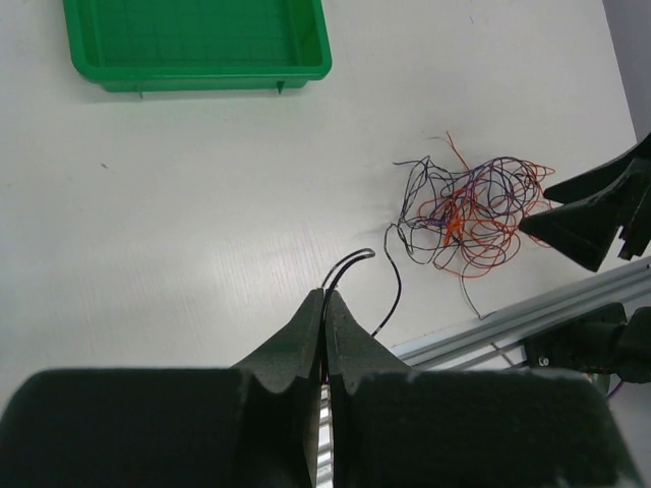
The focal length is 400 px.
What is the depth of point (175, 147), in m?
0.432
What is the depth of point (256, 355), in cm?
8.5
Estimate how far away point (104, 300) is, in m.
0.400
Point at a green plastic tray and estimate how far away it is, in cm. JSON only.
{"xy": [129, 45], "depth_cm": 42.4}
